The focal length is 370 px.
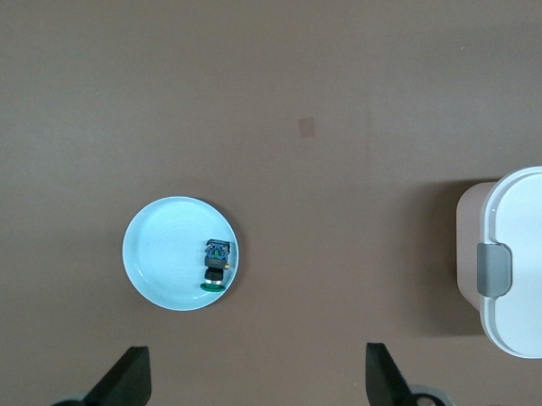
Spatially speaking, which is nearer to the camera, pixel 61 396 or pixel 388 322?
pixel 388 322

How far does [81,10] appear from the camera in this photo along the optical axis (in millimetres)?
576

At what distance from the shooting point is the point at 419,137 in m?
0.56

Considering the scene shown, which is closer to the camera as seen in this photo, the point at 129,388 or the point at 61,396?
the point at 129,388

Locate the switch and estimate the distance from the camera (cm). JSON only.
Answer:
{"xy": [218, 263], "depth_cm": 56.5}

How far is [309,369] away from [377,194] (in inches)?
12.29

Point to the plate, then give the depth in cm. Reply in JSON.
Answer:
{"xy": [162, 256], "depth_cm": 59.5}

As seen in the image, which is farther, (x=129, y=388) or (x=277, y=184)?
(x=277, y=184)

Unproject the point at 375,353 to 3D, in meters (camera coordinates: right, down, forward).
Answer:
(0.040, 0.057, 0.135)

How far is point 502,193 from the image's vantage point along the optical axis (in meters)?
0.41

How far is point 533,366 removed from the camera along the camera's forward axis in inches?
22.80

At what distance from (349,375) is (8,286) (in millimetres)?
590

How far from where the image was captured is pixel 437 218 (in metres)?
0.57

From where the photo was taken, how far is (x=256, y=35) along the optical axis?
0.56 meters

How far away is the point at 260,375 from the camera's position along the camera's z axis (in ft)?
1.99

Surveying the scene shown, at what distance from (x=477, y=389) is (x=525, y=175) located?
15.38 inches

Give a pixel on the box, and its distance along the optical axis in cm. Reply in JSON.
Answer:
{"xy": [533, 256], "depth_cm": 41.5}

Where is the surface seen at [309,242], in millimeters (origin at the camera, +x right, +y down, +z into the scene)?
(62, 64, 584)

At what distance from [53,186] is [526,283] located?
2.269 feet

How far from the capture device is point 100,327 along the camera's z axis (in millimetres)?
615
